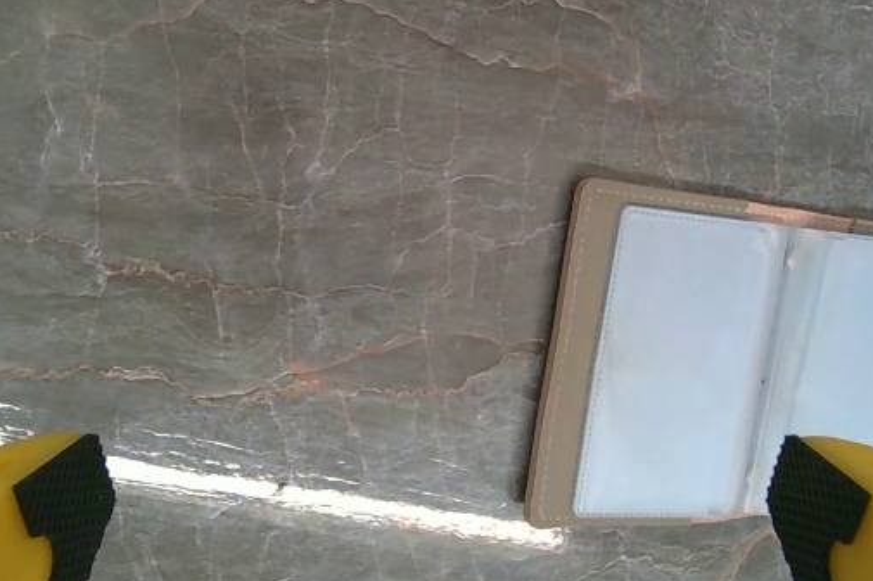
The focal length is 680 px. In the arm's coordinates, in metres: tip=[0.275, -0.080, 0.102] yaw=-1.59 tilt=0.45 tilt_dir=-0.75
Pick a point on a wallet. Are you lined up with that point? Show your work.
Wallet: pixel (725, 327)
Going straight down, the gripper lands at: (334, 308)
Offset right in the image ≈ 0.117 m
Offset up in the image ≈ -0.015 m
Image right, in the arm's axes = (cos(yaw), sin(yaw)) = (cos(-1.59), sin(-1.59)) = (-0.019, -1.000)
Image up, in the arm's axes = (-sin(yaw), cos(yaw)) = (1.000, -0.019)
Move = offset right * image right + offset up * image up = 0.117 * (-0.019, -1.000) + (-0.015) * (1.000, -0.019) = (-0.017, -0.117) m
Goal = tip + move = (0.275, -0.080) + (-0.017, -0.117) = (0.258, -0.197) m
Length of the move = sqrt((-0.017)^2 + (-0.117)^2) = 0.118 m
Lined up (within 0.02 m)? 0.118 >= 0.02, so no
